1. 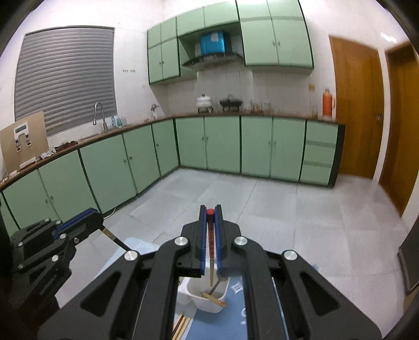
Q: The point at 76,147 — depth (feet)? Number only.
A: 3.3
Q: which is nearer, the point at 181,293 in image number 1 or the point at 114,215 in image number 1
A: point at 181,293 in image number 1
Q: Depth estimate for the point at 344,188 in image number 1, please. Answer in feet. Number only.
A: 4.8
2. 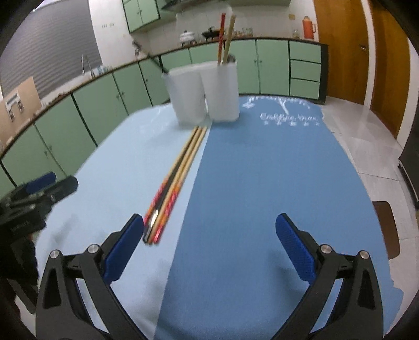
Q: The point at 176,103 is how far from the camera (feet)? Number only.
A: 1.0
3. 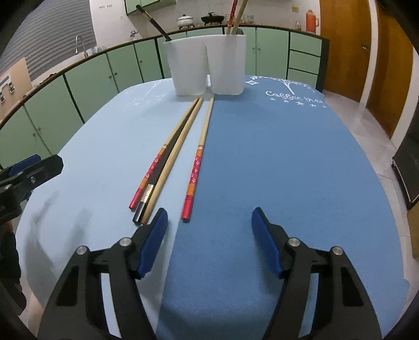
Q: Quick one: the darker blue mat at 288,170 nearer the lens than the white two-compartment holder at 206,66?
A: Yes.
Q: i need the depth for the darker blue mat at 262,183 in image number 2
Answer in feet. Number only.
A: 0.6
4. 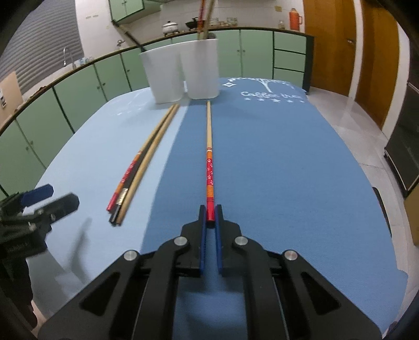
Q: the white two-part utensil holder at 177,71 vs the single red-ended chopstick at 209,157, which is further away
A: white two-part utensil holder
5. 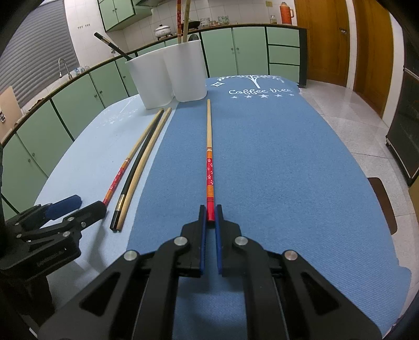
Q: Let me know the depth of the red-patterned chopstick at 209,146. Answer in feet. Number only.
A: 0.6
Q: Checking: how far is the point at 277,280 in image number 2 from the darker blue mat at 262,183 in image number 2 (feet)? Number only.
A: 0.4
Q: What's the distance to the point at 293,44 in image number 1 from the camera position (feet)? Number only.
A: 3.7
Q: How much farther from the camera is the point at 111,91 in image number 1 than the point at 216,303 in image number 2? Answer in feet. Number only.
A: 5.0
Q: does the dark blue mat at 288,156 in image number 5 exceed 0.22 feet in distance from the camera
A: Yes.
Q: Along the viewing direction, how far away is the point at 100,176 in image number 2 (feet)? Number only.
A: 0.9
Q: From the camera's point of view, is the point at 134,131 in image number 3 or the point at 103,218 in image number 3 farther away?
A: point at 134,131 in image number 3
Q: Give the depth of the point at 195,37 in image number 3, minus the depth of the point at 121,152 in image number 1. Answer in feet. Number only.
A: -4.1
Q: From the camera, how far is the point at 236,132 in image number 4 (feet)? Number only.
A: 0.7
